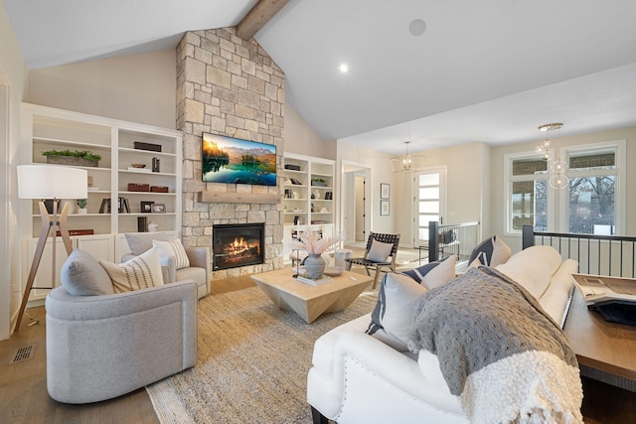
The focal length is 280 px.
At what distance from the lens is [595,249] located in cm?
566

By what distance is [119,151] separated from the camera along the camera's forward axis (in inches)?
158

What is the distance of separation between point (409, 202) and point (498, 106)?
377cm

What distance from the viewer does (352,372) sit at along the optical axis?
1.21m

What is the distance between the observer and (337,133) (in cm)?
639

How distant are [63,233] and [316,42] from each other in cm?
418

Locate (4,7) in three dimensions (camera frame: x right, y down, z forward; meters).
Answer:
(-2.61, -1.71, 2.35)

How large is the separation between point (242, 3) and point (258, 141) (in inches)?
79.0

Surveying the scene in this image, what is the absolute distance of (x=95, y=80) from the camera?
3885 millimetres

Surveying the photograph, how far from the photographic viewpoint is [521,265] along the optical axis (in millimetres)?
1586

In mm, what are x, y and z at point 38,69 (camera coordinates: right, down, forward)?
(-3463, -1771, 3494)

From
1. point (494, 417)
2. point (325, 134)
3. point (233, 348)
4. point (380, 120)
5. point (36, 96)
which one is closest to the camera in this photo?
point (494, 417)

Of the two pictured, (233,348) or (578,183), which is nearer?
(233,348)

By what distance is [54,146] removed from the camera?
359 cm

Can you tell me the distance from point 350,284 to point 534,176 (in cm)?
607

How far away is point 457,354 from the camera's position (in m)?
0.84

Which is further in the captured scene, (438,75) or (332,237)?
(438,75)

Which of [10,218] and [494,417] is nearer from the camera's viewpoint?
[494,417]

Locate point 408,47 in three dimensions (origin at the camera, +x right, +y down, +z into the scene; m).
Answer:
(1.27, -2.31, 3.95)

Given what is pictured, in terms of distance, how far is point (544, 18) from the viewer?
10.2 feet

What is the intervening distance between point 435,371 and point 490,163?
24.1 feet

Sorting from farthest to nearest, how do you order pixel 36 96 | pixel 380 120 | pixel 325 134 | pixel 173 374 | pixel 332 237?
pixel 325 134 > pixel 380 120 > pixel 36 96 > pixel 332 237 > pixel 173 374

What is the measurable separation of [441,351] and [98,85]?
5063mm
